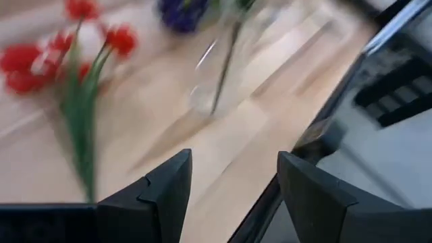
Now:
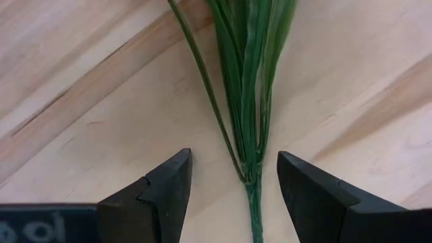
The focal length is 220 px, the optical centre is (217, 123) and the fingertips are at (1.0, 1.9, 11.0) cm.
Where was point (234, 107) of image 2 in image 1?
[78, 145]
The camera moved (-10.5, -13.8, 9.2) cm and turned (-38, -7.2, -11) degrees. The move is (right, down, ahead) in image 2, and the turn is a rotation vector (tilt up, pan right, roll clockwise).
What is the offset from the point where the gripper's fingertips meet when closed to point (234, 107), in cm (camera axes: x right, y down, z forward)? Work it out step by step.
In image 1: (78, 145)
Lens distortion: small
Corrected for the turn = (78, 145) rotated by (38, 7.2, 11) degrees = (104, -42)
Shift in y = -42 − 107 = -149 px
Pixels from centre = -42 − 123 = -165 px
Depth = (focal length × move down − pixels from centre × move ahead) / shift = (220 × (-13.8) − (-165) × 9.2) / (-149) = (-3036 − (-1518)) / (-149) = -1518 / (-149) = 10.2 cm
Right of the camera = (x − centre x) × depth / focal length = (234 − 217) × 10.2 / 220 = 0.8 cm
Down from the camera = (y − centre y) × depth / focal length = (107 − 123) × 10.2 / 220 = -0.7 cm
From the fingertips = (right, down, depth) − fingertips = (0.8, -0.7, 10.2) − (1.0, 1.9, 11.0) = (-0.2, -2.6, -0.8) cm
If I closed now, would that point be between the fingertips? no
